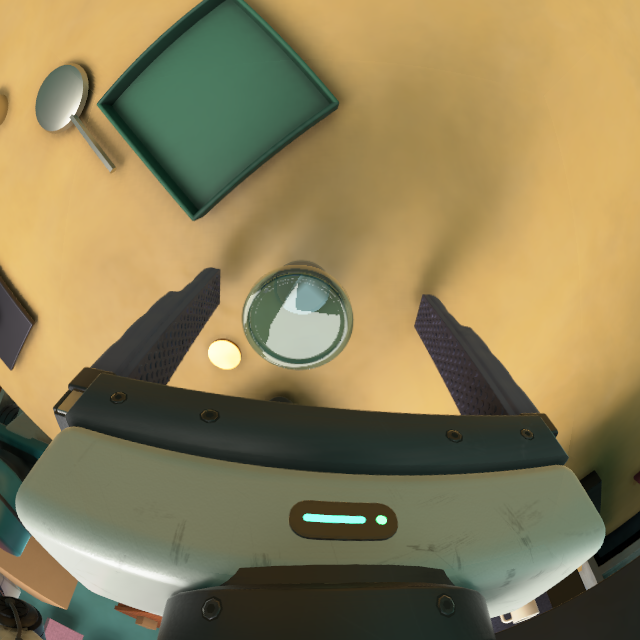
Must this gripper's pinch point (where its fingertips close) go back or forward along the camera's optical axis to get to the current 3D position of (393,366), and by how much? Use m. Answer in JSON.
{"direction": "forward", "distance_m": 0.047}

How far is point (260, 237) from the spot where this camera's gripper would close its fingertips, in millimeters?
56

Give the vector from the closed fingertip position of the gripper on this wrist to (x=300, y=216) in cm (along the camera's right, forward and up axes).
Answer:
(-1.3, -0.3, 5.2)

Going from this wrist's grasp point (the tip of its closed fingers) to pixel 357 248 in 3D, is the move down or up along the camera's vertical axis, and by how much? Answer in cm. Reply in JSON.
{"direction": "up", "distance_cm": 3.3}

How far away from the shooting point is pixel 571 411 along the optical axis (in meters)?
0.288

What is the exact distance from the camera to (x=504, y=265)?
21.8cm

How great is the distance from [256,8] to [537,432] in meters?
0.259

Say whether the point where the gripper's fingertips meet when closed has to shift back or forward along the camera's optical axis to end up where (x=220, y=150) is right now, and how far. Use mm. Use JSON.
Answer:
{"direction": "back", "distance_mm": 31}

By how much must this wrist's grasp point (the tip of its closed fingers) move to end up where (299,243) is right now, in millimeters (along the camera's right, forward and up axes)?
(-14, 5, 36)

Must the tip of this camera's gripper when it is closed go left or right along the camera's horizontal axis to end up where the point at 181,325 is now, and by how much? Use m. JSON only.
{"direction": "left", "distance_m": 0.063}

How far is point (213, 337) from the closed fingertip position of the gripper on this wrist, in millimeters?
93

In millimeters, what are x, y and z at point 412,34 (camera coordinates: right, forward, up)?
(59, 150, 181)

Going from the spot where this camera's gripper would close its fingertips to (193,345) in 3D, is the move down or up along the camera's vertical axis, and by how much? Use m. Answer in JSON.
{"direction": "down", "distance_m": 0.034}

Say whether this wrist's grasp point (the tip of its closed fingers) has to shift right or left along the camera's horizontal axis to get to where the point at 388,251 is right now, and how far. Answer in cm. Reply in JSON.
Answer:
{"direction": "right", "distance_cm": 4.5}

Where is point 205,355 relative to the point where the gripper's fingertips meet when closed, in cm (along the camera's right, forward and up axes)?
(-9.1, 4.2, -4.2)

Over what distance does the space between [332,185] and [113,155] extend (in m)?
0.156

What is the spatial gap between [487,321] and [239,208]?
0.659 feet

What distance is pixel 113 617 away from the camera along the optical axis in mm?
1702

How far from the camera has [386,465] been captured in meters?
0.064

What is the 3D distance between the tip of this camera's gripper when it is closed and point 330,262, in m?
0.027
